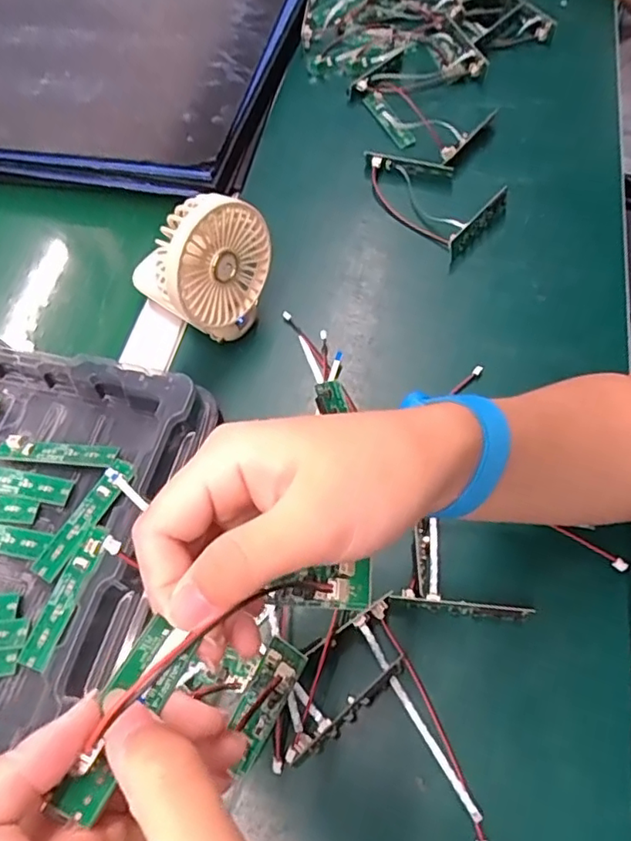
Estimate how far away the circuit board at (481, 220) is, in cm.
48.8
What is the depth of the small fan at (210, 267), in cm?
41.2
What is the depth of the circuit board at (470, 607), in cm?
33.6
